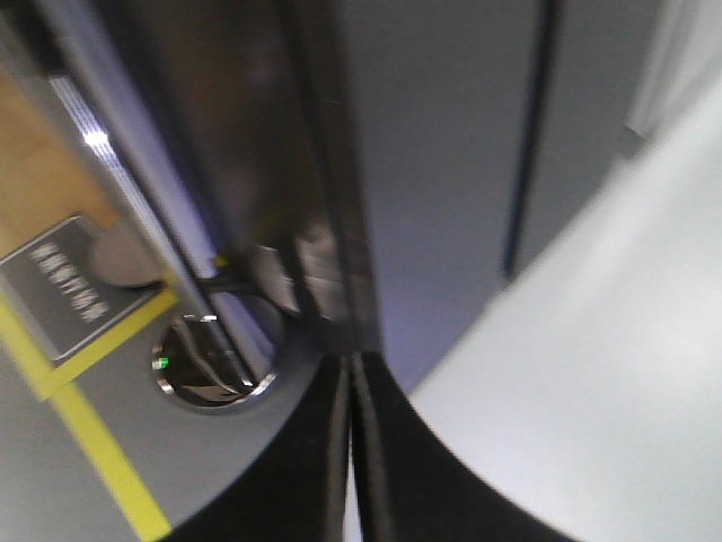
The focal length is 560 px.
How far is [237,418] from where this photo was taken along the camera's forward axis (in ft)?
4.017

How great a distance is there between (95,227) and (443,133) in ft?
4.253

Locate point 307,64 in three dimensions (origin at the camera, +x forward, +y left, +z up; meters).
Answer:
(0.556, 0.036, 0.181)

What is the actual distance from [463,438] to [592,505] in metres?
0.302

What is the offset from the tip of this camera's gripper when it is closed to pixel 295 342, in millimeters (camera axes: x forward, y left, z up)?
(1189, 115, -196)

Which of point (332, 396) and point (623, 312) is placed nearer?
point (332, 396)

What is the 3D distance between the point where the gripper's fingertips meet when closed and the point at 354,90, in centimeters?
47.8

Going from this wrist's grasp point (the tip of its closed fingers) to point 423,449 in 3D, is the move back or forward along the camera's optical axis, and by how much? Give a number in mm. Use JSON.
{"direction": "back", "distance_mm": 43}

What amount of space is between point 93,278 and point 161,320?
0.278m

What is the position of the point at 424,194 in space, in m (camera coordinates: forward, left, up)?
(0.757, -0.110, 0.071)

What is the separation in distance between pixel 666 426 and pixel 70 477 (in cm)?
122.5

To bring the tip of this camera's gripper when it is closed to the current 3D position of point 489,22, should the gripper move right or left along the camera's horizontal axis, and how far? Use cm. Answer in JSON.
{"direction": "right", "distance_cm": 17.9}

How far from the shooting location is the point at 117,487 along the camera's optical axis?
1156 millimetres

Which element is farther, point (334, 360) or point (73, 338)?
point (73, 338)

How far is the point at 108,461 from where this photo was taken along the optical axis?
1194mm

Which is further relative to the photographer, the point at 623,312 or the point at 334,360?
the point at 623,312

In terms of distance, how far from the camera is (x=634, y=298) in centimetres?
128.0

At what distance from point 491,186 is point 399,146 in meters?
0.293

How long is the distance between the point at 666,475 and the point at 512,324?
403 millimetres

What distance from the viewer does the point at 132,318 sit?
144.5 cm

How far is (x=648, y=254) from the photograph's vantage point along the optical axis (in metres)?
1.348

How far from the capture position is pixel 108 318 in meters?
1.453

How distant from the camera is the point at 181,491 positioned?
1143 mm

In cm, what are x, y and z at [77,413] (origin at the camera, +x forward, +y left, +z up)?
(127.8, 60.5, -38.0)

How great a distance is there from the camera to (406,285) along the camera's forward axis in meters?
0.848
